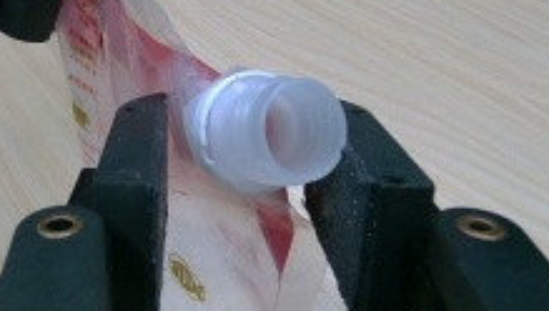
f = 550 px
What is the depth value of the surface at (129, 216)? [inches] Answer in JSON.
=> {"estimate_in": 2.8}
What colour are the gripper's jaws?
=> Black
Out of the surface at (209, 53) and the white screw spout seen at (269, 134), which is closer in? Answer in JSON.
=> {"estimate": "white screw spout seen at (269, 134)"}
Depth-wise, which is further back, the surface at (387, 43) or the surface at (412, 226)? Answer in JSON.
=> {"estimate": "surface at (387, 43)"}
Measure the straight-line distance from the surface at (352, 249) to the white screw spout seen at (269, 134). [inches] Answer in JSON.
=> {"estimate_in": 0.8}
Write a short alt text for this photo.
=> A plastic pouch with a threaded, open spout sits between the jaws of a gripper above a table.
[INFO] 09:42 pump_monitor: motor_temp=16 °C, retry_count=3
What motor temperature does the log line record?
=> 16 °C
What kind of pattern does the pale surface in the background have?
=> Faint wood grain streaks
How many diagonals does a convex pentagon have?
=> A convex pentagon has five diagonals.
